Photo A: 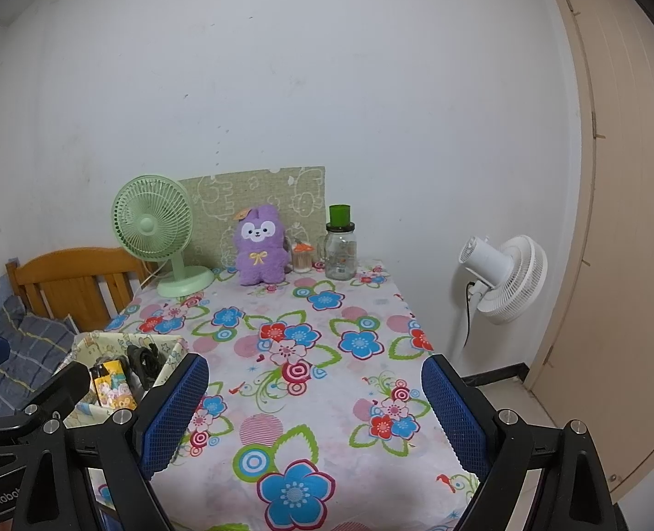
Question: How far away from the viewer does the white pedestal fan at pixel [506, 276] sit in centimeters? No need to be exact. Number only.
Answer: 71

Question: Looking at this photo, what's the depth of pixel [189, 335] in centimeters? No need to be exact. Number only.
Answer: 51

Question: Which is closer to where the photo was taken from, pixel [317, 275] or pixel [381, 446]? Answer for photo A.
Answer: pixel [381, 446]

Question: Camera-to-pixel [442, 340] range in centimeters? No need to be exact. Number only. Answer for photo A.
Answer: 103

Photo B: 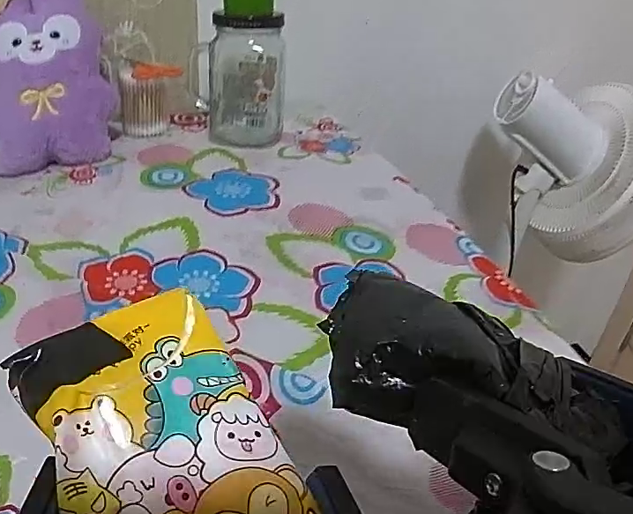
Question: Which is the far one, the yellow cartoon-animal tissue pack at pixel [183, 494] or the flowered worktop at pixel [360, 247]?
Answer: flowered worktop

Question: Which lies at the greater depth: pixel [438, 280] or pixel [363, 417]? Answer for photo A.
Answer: pixel [438, 280]

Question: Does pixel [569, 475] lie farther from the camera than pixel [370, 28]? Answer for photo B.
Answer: no

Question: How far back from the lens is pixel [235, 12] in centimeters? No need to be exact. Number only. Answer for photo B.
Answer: 50

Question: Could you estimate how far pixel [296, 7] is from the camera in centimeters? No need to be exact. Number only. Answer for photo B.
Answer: 65

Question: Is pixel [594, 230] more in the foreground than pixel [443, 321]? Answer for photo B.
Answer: no

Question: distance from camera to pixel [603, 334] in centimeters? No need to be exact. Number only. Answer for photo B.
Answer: 130

